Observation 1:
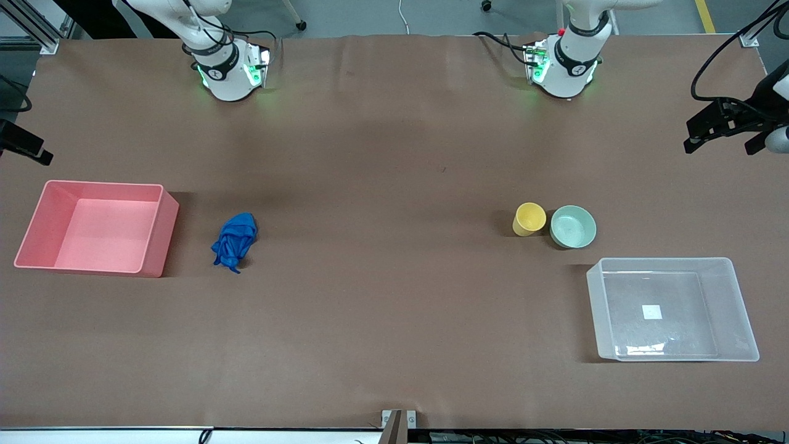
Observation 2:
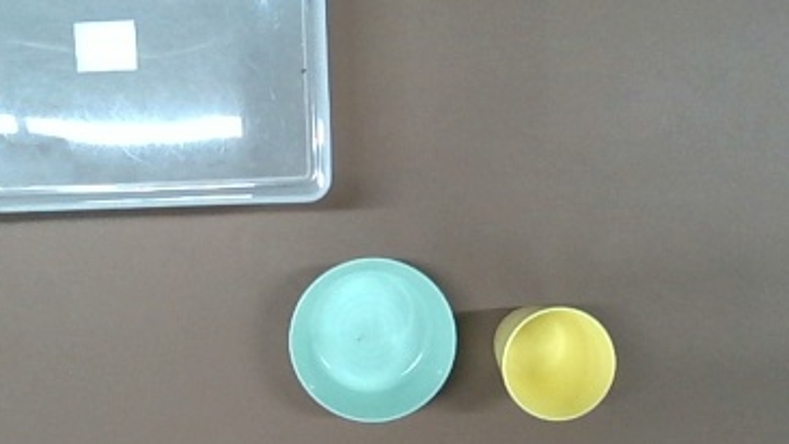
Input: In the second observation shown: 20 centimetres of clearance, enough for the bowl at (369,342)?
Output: Yes
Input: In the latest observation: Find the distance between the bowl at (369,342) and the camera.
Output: 64.2 centimetres
